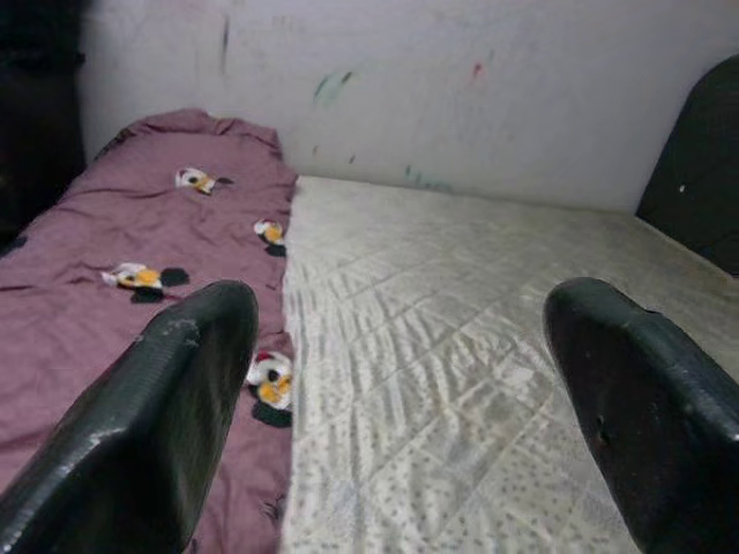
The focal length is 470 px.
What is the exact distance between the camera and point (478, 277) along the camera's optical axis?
3.397 feet

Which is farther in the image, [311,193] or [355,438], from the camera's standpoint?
[311,193]

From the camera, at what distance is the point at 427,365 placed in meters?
0.738

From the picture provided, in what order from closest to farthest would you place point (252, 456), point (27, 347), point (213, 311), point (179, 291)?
point (213, 311) → point (252, 456) → point (27, 347) → point (179, 291)

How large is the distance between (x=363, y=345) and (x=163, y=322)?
2.260 feet

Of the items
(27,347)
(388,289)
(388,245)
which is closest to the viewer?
(27,347)

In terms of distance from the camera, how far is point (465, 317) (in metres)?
0.879

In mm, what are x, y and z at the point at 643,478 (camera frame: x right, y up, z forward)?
(42, -31, 70)

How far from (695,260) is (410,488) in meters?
1.261

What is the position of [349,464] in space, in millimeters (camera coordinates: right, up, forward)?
(-23, -223, 554)

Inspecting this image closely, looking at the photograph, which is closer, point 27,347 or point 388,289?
point 27,347

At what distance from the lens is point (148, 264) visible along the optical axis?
82.8 cm

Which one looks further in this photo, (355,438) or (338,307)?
(338,307)

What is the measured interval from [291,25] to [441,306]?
917 mm

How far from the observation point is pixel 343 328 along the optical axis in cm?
78.9

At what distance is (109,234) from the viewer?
90.3cm

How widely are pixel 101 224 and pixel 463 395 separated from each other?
763mm

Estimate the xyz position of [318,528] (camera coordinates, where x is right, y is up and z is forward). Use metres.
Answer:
(-0.052, -0.259, 0.482)

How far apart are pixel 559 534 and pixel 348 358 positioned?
0.357 m

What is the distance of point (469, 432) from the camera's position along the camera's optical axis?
625mm

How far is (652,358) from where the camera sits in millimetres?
67

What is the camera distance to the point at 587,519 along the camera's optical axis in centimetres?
53.3

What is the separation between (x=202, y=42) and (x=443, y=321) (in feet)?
3.371
